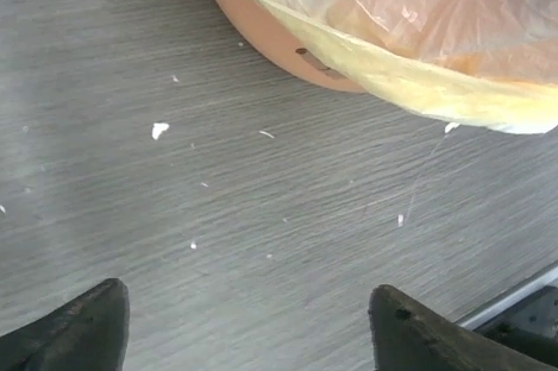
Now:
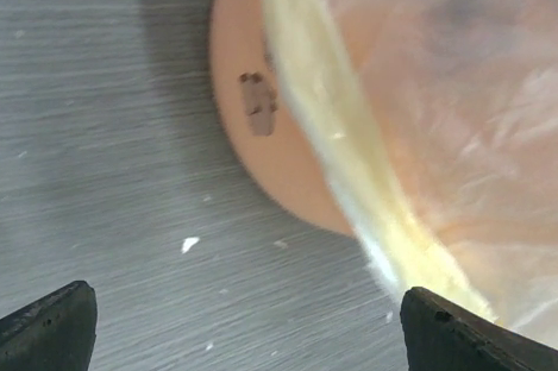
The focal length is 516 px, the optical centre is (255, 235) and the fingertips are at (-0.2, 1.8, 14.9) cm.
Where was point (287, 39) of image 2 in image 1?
out of view
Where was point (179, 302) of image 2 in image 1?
[153, 195]
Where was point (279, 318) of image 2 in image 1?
[271, 217]
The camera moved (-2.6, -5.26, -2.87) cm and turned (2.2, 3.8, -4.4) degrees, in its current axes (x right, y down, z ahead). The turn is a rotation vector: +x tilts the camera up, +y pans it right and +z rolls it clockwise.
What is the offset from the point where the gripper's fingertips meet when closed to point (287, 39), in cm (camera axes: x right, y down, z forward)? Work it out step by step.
Match in image 1: out of view, so can't triangulate
Depth ≈ 17.4 cm
Right of the camera = (x - centre x) * depth / focal length = (287 - 255) * 17.4 / 516 = 1.1 cm
Down from the camera = (y - centre y) * depth / focal length = (39 - 235) * 17.4 / 516 = -6.6 cm
From the fingertips = (right, down, depth) - fingertips = (1.1, -6.6, 17.4) - (-0.2, 1.8, 14.9) = (1.3, -8.4, 2.5) cm
Is that point where the fingertips would close? no
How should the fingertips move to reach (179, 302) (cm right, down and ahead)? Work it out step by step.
Match in image 1: (153, 195)
Lens distortion: small
Corrected for the turn = (153, 195) rotated by (-2.2, -3.8, 4.4) degrees = (120, 205)
Shift in y = 205 - 302 = -97 px
Pixels from centre = 205 - 235 = -30 px
Depth = (focal length * move down - pixels from centre * move ahead) / shift = (516 * (-5.26) - (-30) * (-2.87)) / (-97) = (-2714.16 - 86.1) / (-97) = -2800.26 / (-97) = 28.9 cm
Right of the camera = (x - centre x) * depth / focal length = (179 - 255) * 28.9 / 516 = -4.3 cm
Down from the camera = (y - centre y) * depth / focal length = (302 - 235) * 28.9 / 516 = 3.8 cm
From the fingertips = (right, down, depth) - fingertips = (-4.3, 3.8, 28.9) - (-0.2, 1.8, 14.9) = (-4.1, 2.0, 14.0) cm
Is that point where the fingertips would close? no
